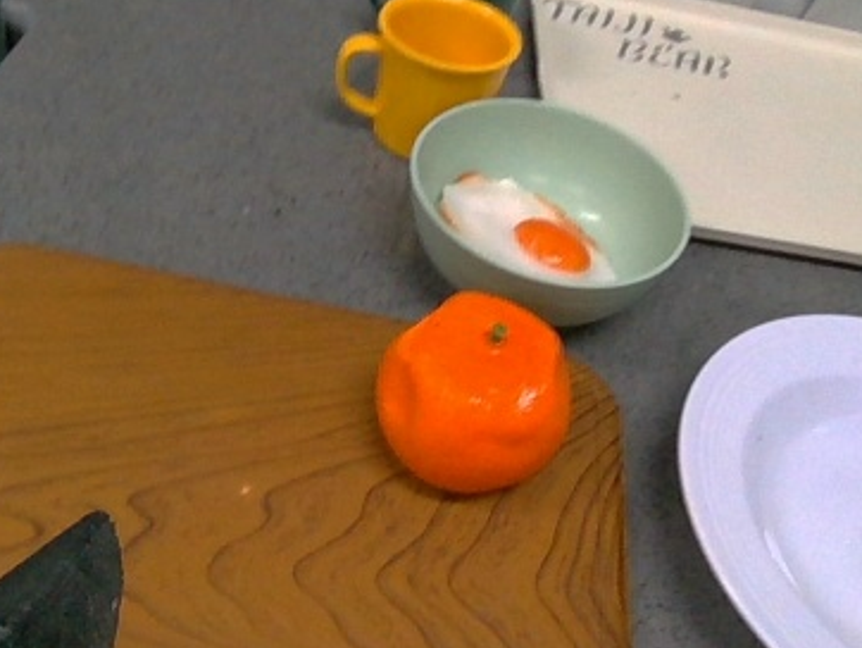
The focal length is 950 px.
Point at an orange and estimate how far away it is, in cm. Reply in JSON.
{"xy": [475, 382], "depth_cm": 33.5}
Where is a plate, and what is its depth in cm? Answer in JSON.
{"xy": [834, 434], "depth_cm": 43.4}
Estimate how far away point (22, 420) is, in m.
0.36
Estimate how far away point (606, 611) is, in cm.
34.8
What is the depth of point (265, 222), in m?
0.47
